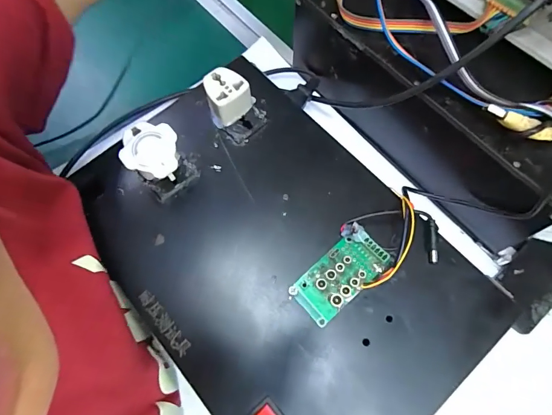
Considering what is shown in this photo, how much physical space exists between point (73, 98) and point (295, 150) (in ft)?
1.023

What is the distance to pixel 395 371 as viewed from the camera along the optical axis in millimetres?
272

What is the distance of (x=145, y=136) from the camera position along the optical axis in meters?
0.306

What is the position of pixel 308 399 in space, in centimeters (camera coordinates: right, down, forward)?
(2.4, 14.1, 27.0)

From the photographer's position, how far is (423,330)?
28.1cm

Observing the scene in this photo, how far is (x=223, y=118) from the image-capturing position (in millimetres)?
343

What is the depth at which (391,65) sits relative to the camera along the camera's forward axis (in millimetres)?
312

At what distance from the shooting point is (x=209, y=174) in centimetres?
33.7

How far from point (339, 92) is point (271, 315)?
23.9 centimetres

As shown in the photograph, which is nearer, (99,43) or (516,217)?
(516,217)

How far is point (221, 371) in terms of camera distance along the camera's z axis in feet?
0.923

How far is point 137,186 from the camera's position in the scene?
33.3cm

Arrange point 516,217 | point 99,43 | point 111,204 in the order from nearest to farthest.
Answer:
1. point 516,217
2. point 111,204
3. point 99,43

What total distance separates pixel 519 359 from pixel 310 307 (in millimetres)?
205

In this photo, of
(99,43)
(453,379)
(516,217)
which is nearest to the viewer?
(453,379)

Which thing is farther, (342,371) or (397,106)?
(397,106)

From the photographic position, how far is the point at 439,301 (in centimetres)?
28.8

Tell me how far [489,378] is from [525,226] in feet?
0.470

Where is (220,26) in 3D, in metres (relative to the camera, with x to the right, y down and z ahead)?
(-0.072, -0.232, 0.470)

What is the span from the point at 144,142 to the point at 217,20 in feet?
0.867

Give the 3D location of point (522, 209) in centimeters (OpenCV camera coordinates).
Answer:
(19.5, 0.2, 29.1)

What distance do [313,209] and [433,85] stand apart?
0.452ft
